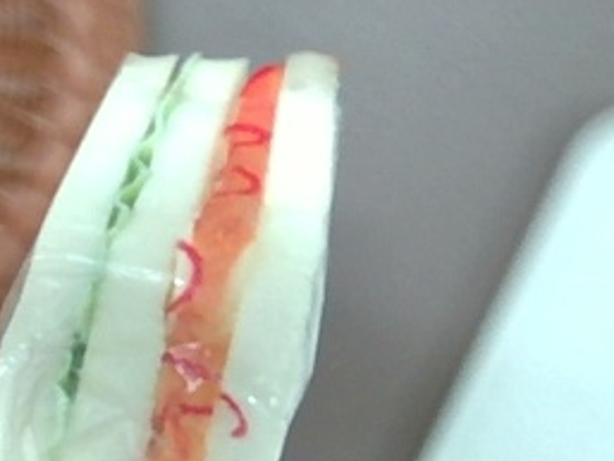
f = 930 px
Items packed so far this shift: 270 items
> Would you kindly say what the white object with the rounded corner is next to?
It is to the right of the sandwich, with a strip of grey surface between them.
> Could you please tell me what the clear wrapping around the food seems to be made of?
Thin, clear plastic
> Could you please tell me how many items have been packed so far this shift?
270 items
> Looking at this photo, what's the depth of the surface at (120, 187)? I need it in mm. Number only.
171
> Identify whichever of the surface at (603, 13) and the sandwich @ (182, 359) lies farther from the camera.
surface at (603, 13)
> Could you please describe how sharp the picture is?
The picture is rather soft and blurry, with little fine detail.
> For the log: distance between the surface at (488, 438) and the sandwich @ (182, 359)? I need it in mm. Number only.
293
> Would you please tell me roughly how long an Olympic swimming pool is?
50 metres
